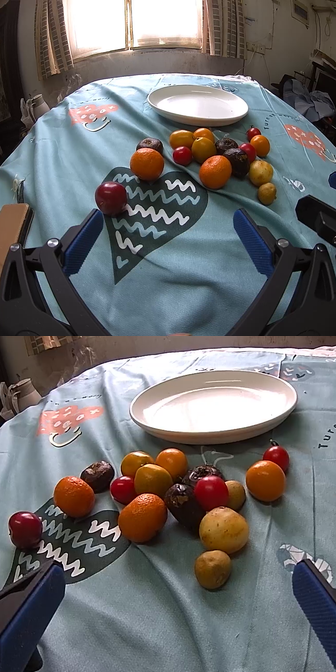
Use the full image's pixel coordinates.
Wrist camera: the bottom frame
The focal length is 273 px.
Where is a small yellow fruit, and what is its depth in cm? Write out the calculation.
Pixel: (213, 568)
Edge pixels: (194, 572), (231, 568)
Span in the image = sqrt((231 - 194)^2 + (572 - 568)^2) = 37 px
Physical span: about 2.6 cm
Distance from the camera = focal length * physical span / span in the image = 273 * 2.6 / 37 = 19.2 cm
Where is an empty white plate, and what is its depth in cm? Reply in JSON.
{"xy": [213, 405], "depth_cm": 42.8}
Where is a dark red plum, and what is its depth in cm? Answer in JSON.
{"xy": [25, 528], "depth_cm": 24.6}
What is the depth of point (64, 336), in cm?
113.2
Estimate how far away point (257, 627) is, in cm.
15.4
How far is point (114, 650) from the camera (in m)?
0.158
